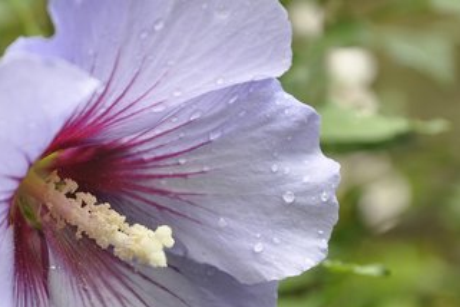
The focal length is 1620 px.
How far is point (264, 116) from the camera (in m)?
0.334
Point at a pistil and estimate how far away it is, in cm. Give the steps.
Location: (98, 221)
Edge pixels: (23, 181), (166, 261)
Size in pixels = sqrt((166 - 23)^2 + (261 - 181)^2) = 164 px
True size ≈ 3.4 cm
Depth = focal length * true size / size in pixels = 1620 * 3.4 / 164 = 33.6 cm
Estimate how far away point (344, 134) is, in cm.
41.3
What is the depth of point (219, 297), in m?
0.344
